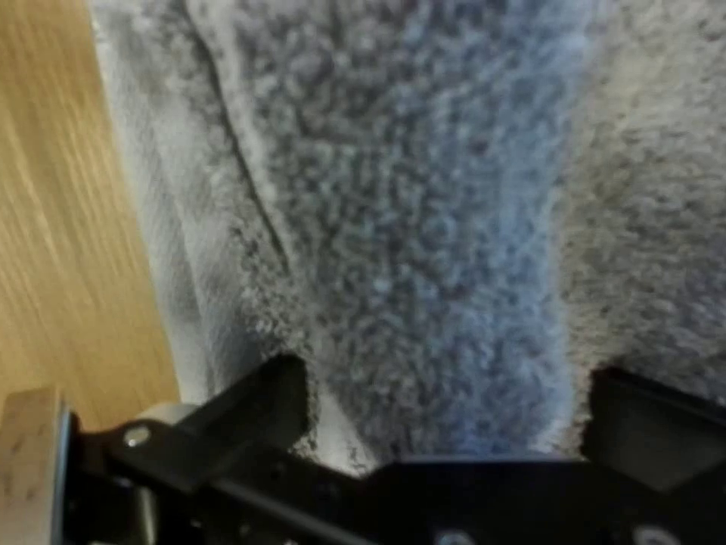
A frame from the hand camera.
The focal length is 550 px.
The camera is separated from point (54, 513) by 3.1in.
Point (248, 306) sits 5.3in from the camera.
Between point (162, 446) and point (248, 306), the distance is 1.9in.
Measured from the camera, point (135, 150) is 4.8in away.
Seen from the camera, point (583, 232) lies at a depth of 5.0in.
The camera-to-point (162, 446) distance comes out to 3.7in.
